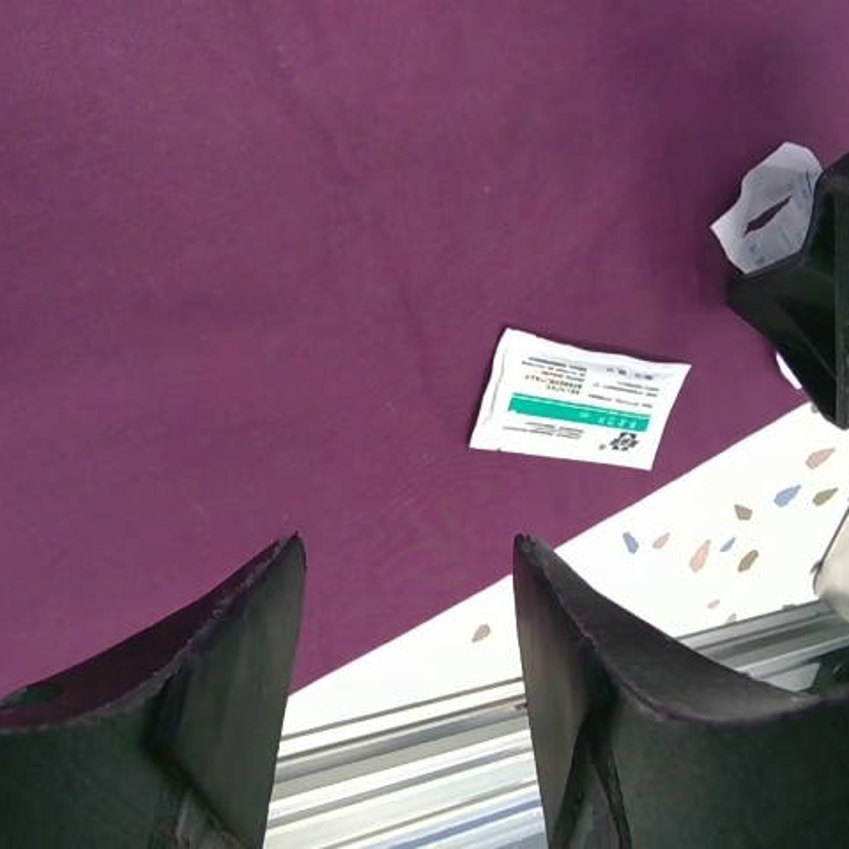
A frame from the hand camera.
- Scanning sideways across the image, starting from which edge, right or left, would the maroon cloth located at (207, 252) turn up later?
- Right
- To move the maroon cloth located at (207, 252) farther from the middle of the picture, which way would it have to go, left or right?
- Left
